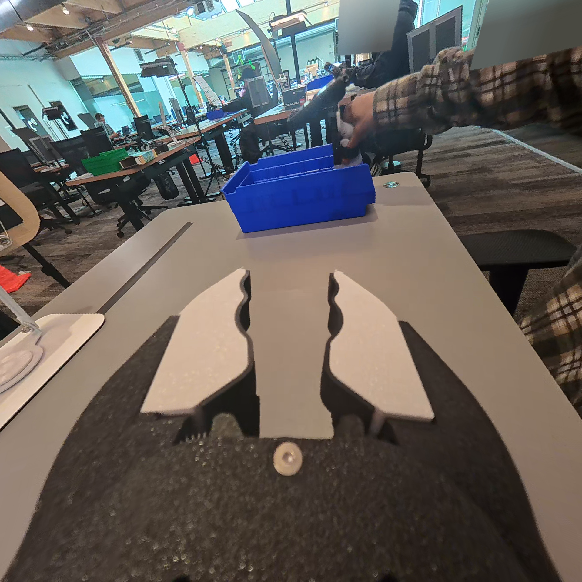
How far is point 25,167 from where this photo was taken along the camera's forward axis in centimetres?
301.7

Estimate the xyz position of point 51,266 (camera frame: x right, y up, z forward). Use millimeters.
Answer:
(-1051, 106, 1073)

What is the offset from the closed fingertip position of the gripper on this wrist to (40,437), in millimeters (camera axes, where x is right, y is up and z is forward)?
(-270, -169, 120)

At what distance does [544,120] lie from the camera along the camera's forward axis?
35.9cm

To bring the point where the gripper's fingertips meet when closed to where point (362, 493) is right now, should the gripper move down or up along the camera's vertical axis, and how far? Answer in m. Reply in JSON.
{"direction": "down", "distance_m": 0.047}

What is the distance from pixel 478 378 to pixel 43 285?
10.797 feet

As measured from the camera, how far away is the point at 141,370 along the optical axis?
0.232 ft

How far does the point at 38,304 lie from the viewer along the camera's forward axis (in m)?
2.09

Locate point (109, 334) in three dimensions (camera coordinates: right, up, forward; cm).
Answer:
(-28.0, -6.6, 37.6)

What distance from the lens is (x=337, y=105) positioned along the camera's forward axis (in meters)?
0.46

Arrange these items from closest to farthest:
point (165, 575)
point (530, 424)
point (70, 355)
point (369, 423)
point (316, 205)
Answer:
point (165, 575) < point (369, 423) < point (530, 424) < point (70, 355) < point (316, 205)

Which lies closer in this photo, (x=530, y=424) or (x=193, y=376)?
(x=193, y=376)

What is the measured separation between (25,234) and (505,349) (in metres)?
0.60

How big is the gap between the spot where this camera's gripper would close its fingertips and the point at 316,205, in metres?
0.38

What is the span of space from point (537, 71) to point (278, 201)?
0.40 metres

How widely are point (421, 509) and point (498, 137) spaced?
160.72 inches

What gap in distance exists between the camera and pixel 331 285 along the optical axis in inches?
4.69

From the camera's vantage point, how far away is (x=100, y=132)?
3497 millimetres

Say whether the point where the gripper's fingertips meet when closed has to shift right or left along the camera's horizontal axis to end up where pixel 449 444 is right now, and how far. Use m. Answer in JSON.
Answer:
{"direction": "right", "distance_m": 0.037}

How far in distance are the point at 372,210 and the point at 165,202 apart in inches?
154.13

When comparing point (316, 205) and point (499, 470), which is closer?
point (499, 470)

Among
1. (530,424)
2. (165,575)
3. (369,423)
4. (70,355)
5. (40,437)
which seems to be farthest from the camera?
(70,355)

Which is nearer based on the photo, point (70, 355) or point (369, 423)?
point (369, 423)

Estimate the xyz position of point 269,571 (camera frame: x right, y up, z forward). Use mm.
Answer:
(-3, -42, 37)

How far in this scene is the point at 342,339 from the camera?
8.3 cm

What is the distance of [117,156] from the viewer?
1.98m

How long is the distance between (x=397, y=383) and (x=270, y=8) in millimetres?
7216
